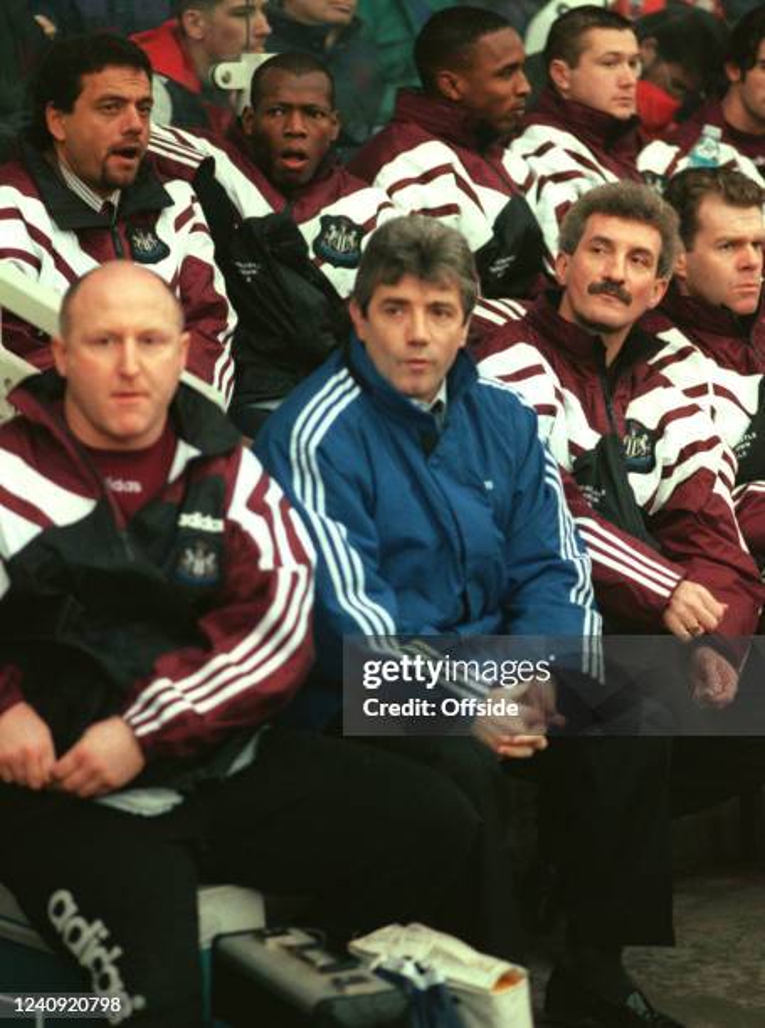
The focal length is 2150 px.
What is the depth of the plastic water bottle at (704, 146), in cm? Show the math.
Opposite edges: (706, 125), (705, 168)
Real size ~ 12.8 cm
Apparent size = sqrt((706 - 705)**2 + (168 - 125)**2) = 43 px
Depth = focal length * real size / apparent size = 2150 * 12.8 / 43 = 640.0 cm
